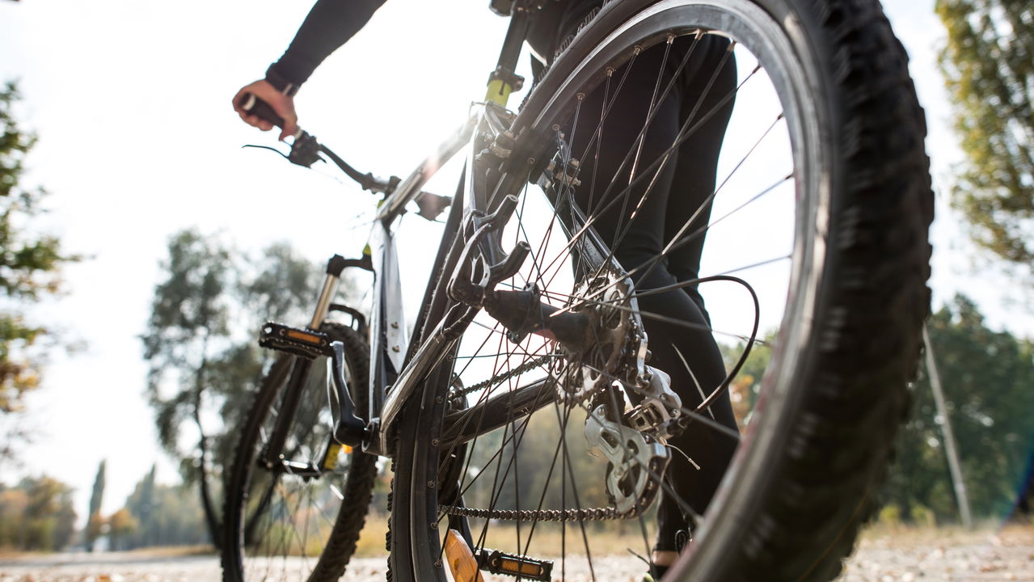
Query: Would you say the handlebar located at (314, 149) or the black legging located at (658, 229) is farther from the camera?
Result: the handlebar
Query: Let me know the depth of the suspension fork located at (304, 364). Give it in mm.
Result: 1500mm
Query: Between pixel (760, 482) and pixel (272, 98), which is nearer the lens?
Result: pixel (760, 482)
Query: Order pixel (879, 247) and pixel (584, 192) by distance to the camera: which is closest?
Result: pixel (879, 247)
Query: I need the actual distance from the suspension fork located at (304, 364) to the handlebar located at (314, 149), not the on-screen one. Give it in mm.
Result: 444mm
